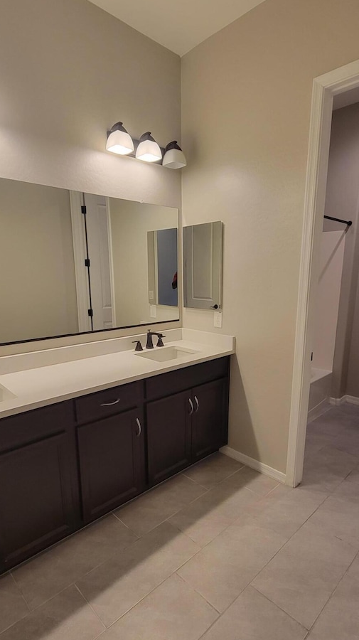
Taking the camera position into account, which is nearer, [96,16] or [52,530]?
[52,530]

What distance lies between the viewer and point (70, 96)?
2.11m

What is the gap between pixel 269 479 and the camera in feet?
7.67

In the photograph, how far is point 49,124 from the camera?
2.03 m

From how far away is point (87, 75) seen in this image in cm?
217

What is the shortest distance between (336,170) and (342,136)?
0.29m

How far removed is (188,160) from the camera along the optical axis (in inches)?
106

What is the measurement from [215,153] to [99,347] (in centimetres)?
156

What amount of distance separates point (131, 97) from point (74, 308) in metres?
1.46

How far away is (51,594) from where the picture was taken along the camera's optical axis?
1475 mm

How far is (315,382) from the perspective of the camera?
337 centimetres

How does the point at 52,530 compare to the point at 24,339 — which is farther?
the point at 24,339

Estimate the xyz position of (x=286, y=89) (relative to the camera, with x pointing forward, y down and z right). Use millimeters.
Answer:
(2065, -1308, 611)

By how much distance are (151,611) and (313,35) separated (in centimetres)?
290

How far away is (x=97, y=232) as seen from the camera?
2312 millimetres

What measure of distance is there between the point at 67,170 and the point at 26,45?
0.61 metres

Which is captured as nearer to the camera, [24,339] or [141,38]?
[24,339]

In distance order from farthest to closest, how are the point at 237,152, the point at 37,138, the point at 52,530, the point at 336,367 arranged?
the point at 336,367 → the point at 237,152 → the point at 37,138 → the point at 52,530

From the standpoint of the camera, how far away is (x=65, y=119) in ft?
6.86

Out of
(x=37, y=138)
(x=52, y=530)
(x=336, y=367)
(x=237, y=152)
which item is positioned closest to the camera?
(x=52, y=530)

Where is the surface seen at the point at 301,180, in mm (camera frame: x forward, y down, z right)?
(2044, -792, 695)

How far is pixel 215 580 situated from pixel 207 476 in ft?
2.70

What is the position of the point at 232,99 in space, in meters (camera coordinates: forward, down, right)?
(2.34, -1.42, 0.34)
